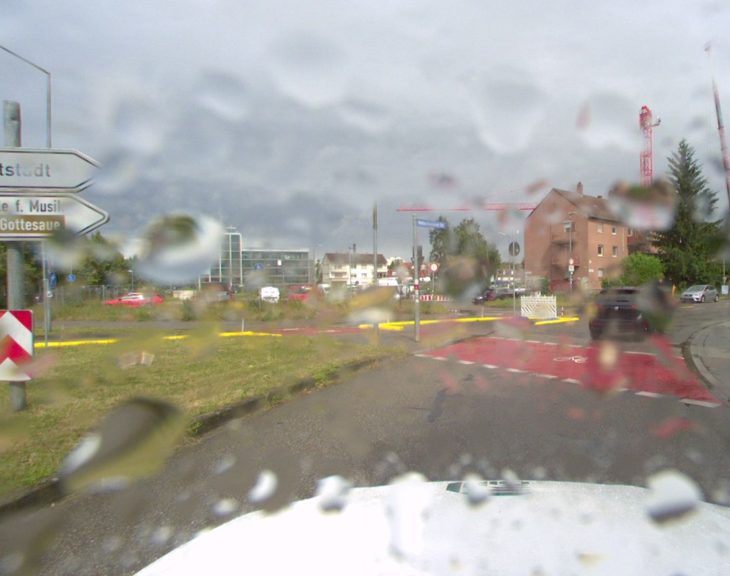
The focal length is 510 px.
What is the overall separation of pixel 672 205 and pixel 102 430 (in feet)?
200

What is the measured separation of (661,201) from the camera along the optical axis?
5370cm

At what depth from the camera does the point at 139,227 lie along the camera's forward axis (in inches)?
259

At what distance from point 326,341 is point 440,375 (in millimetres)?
5731

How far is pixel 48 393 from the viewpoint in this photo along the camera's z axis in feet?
22.5

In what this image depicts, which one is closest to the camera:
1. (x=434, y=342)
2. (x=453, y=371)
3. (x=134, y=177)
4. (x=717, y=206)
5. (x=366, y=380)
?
(x=134, y=177)

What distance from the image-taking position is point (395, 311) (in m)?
28.9

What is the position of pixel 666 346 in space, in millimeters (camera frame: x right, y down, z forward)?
(7775, 1495, 11747)

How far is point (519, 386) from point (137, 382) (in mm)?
5663

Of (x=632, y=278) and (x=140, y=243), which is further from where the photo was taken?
(x=632, y=278)

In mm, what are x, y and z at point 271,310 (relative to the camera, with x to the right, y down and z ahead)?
(-4245, 1064, 26538)

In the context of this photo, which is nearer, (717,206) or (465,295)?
(717,206)

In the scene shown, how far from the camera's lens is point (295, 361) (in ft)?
33.1

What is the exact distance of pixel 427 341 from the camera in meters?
14.7

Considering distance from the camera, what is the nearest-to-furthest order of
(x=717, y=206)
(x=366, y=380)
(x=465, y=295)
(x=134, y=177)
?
(x=134, y=177)
(x=366, y=380)
(x=717, y=206)
(x=465, y=295)

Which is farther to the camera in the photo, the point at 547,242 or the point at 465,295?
the point at 465,295

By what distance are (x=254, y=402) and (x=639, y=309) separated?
1016 cm

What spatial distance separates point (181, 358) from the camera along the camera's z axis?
11433 millimetres

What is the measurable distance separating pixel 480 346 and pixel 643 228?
59388 mm

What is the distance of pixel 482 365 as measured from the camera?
9.60 metres

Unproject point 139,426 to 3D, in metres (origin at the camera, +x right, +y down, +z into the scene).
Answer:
(-2.11, 1.35, 5.62)

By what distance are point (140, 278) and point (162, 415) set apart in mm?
1615

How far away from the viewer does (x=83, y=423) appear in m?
6.01
